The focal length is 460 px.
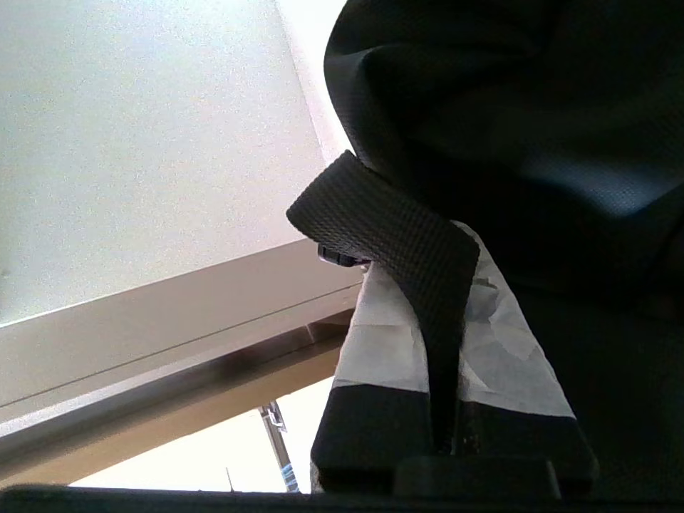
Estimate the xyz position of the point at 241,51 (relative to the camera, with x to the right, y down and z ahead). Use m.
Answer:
(-0.132, -0.273, 0.623)

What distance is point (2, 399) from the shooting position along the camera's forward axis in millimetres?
539

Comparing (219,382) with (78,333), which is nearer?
(78,333)

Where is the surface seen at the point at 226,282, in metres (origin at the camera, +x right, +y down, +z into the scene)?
(-0.150, 0.034, 0.617)

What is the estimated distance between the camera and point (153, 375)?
60.7 cm

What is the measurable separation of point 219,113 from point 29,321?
1.079 ft

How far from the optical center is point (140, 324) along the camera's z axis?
587 millimetres

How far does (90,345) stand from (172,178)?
0.221 metres

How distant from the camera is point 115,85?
579 mm

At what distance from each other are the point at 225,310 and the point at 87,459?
0.981ft

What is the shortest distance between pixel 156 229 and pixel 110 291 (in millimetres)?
90

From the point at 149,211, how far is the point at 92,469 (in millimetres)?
376

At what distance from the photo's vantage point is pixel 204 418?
0.712 m

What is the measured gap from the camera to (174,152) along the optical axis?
596 mm

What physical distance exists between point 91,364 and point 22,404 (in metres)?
0.077

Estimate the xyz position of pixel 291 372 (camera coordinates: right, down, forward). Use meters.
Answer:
(-0.081, 0.190, 0.761)

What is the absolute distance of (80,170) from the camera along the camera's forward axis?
0.565m

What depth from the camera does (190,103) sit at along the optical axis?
0.603 m

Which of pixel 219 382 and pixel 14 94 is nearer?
pixel 14 94

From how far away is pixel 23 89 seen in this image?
0.554 metres
